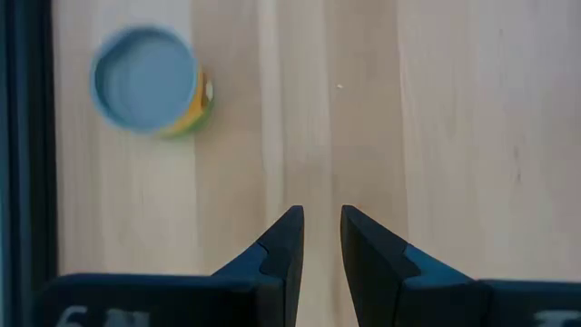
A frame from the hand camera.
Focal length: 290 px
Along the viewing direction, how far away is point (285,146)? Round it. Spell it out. Twenty centimetres
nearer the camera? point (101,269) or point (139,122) Point (139,122)
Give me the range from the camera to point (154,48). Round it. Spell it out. Seventeen centimetres
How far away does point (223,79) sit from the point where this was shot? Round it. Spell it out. Twenty centimetres
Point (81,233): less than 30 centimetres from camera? Yes
